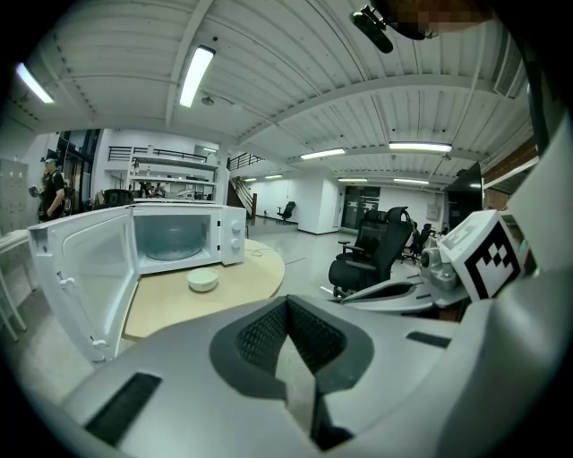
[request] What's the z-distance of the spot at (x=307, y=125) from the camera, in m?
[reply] 2.526 metres.
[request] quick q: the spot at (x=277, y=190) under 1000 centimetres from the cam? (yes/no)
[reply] Yes.
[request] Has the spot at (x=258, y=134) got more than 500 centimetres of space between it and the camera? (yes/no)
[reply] No.
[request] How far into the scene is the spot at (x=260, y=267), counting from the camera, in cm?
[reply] 59.9 centimetres.
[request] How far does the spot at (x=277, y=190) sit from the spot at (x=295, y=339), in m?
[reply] 6.294 metres.
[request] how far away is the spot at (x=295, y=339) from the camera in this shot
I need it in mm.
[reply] 87 millimetres.
